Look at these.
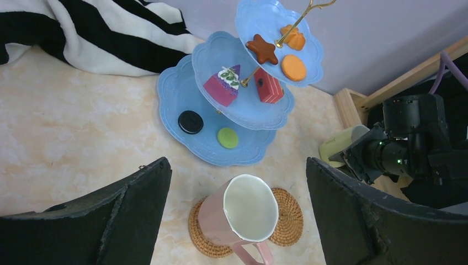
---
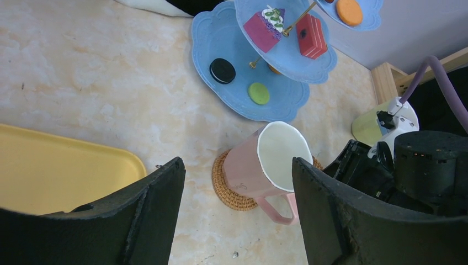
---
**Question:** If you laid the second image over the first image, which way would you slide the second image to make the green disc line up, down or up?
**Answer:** down

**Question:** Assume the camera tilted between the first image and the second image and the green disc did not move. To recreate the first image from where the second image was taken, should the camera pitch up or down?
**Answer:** up

